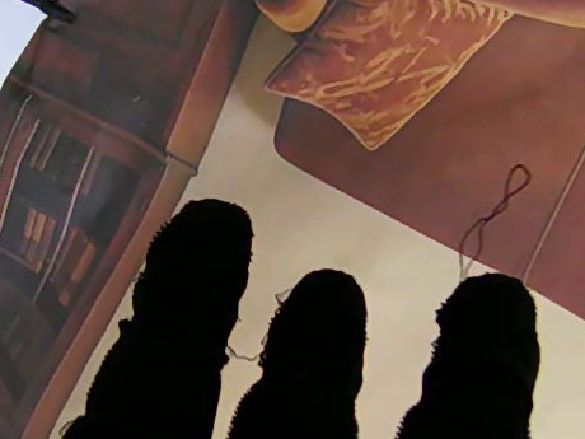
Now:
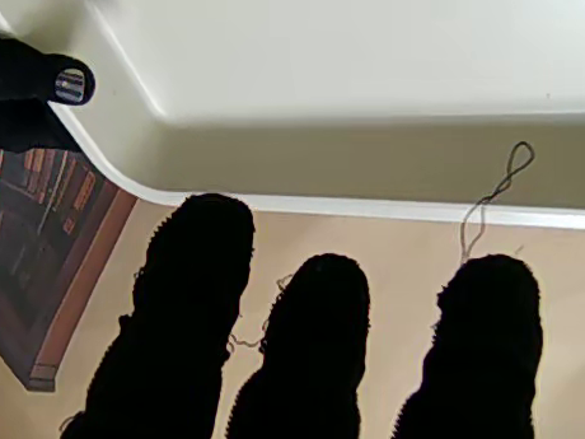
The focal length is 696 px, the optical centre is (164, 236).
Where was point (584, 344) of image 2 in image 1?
out of view
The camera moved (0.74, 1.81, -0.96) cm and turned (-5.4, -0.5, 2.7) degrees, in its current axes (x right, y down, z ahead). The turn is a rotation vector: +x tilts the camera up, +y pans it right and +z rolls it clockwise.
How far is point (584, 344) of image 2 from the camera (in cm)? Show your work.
Match in image 1: out of view, so can't triangulate
Depth by eye ≈ 69.0 cm
